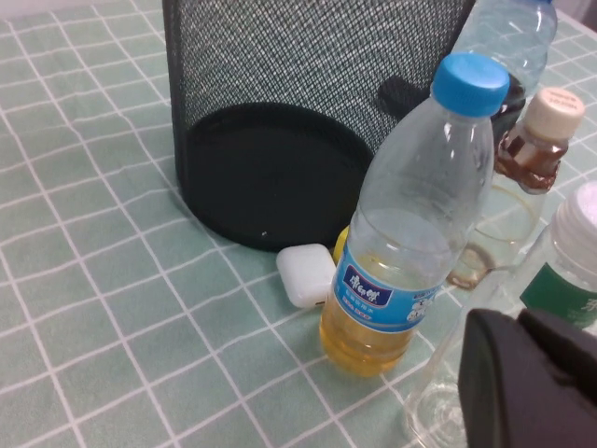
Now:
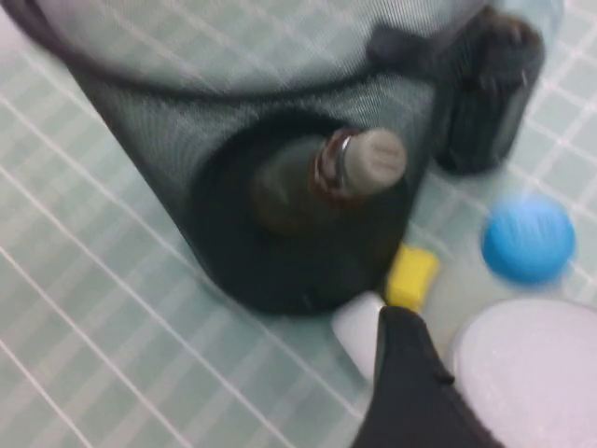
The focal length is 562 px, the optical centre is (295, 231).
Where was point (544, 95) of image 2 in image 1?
hidden
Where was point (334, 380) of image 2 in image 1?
[262, 301]
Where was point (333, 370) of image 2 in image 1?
[264, 293]
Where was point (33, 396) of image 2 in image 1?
out of view
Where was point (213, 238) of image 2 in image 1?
[197, 162]
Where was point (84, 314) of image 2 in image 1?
[56, 184]
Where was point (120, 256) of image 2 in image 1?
[109, 155]
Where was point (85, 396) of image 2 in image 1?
[28, 243]
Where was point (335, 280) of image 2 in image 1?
[291, 224]
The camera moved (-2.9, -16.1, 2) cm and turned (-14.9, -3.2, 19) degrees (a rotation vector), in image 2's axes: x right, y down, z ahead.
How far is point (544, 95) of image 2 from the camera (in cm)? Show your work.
Same point in image 1: hidden, so can't triangulate
Depth by eye ≈ 49.3 cm
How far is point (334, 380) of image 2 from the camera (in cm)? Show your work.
Same point in image 1: (262, 301)
Lens distortion: small
Without the rotation = (262, 301) rotated by (14.9, 3.2, -19) degrees = (293, 158)
Shift in y = 158 - 380 = -222 px
Pixels from centre = 158 - 231 = -73 px
Depth = (focal length * move down - pixels from centre * move ahead) / shift = (562 * (-16.1) - (-73) * 2) / (-222) = (-9048.2 - (-146)) / (-222) = -8902.2 / (-222) = 40.1 cm
